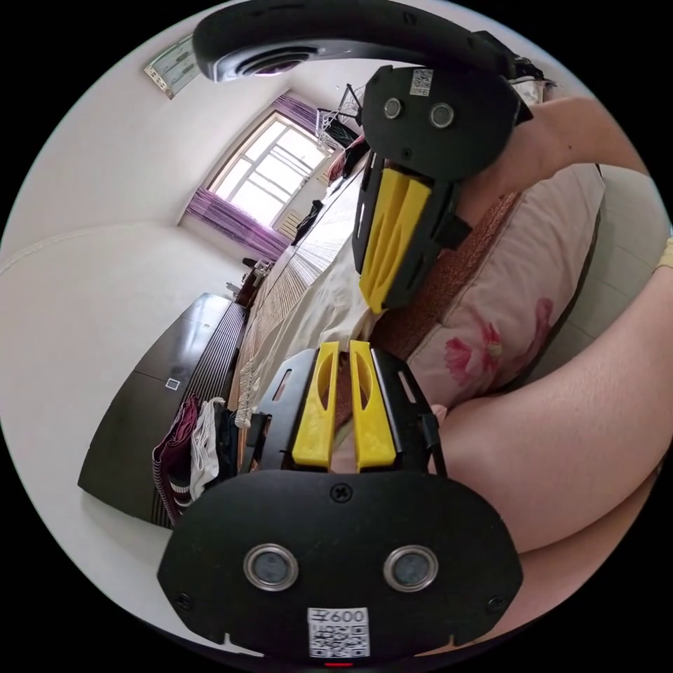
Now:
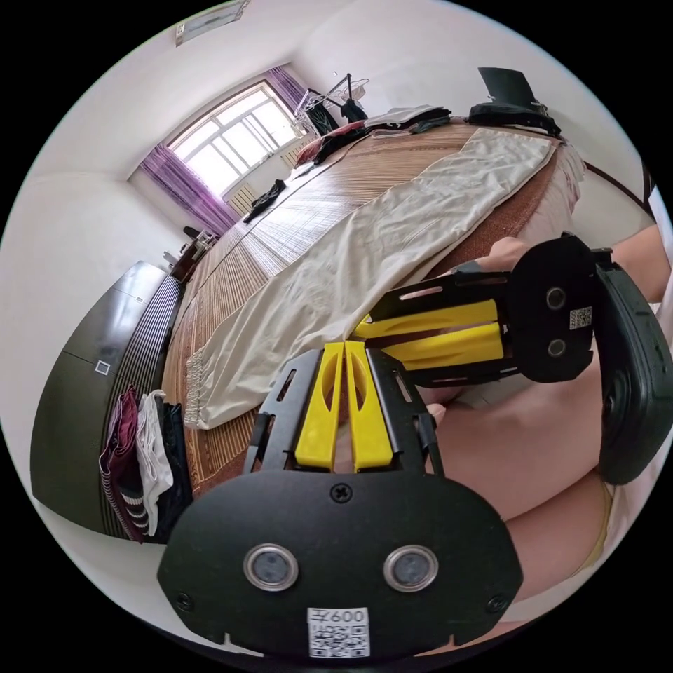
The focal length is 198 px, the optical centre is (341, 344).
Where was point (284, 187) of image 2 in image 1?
[321, 206]
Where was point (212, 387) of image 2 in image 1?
[257, 389]
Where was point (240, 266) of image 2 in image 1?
[288, 284]
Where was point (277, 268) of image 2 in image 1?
[315, 278]
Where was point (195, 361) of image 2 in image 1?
[247, 369]
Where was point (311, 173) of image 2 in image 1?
[342, 187]
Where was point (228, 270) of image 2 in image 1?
[280, 289]
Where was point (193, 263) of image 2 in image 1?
[254, 290]
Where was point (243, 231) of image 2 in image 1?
[291, 253]
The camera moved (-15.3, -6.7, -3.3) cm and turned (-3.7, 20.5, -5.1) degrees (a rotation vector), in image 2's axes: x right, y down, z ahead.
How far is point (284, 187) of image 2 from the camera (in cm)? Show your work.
Same point in image 1: (321, 206)
Lens distortion: too large to triangulate
Depth: about 223.4 cm
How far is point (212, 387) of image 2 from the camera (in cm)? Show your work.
Same point in image 1: (257, 389)
Lens distortion: too large to triangulate
Depth: about 73.4 cm
